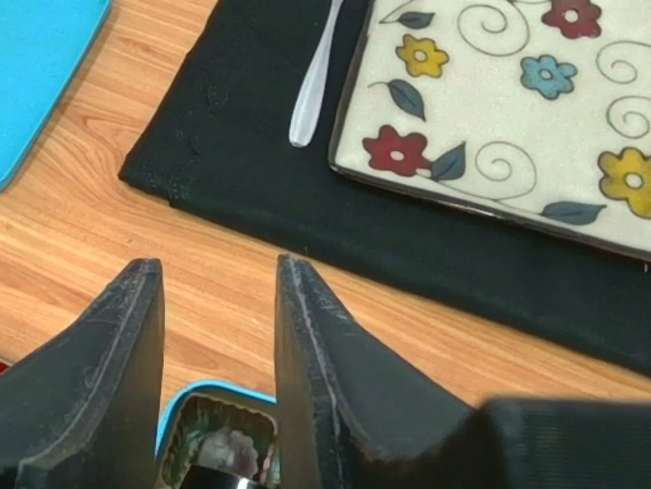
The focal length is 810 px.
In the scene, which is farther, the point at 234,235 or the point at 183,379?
the point at 234,235

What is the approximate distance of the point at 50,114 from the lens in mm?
478

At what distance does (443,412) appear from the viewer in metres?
0.081

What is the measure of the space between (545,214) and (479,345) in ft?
0.274

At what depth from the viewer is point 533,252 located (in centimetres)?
46.7

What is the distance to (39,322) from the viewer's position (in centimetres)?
41.7

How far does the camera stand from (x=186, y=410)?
35.5 centimetres

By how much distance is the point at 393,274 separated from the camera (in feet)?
1.477

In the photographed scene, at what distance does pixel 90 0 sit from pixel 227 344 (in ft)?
0.841

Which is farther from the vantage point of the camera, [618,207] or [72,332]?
[618,207]

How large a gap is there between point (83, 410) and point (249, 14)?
0.480m

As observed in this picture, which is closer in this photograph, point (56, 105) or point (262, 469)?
point (262, 469)

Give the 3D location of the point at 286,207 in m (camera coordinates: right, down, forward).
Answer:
(-0.023, -0.021, 0.457)

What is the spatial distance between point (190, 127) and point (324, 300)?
1.226ft

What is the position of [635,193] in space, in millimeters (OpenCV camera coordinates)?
(174, -30, 490)

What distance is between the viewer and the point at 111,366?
92 millimetres

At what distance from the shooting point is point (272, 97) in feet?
1.635

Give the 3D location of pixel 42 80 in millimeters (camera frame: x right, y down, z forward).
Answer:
(-177, -103, 484)

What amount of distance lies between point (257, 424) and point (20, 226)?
18.4 centimetres

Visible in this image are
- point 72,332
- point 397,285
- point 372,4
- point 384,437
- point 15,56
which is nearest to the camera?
point 384,437

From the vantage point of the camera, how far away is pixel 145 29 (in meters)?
0.521

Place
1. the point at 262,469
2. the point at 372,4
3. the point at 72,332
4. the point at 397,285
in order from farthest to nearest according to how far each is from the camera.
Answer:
1. the point at 372,4
2. the point at 397,285
3. the point at 262,469
4. the point at 72,332

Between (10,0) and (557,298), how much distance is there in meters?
0.386
